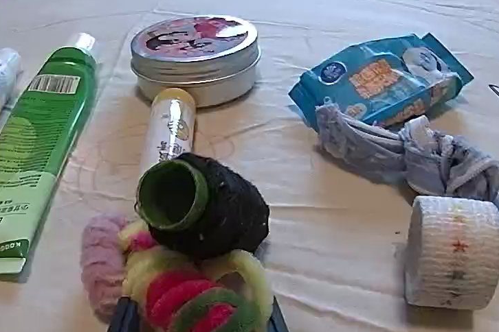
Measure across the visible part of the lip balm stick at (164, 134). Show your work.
Physical size ≈ 2.0 cm
Opposite edges: (147, 131), (194, 140)
Apparent size = √((194 − 147)² + (140 − 131)²) = 48 px
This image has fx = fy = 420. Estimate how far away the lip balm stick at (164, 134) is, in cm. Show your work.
Depth = focal length × physical size / apparent size = 420 × 2.0 / 48 = 17.5 cm
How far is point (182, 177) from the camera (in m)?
0.110
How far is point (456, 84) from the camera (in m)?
0.182
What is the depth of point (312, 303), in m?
0.127
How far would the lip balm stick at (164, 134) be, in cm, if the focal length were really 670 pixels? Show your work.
Depth = focal length × physical size / apparent size = 670 × 2.0 / 48 = 27.9 cm
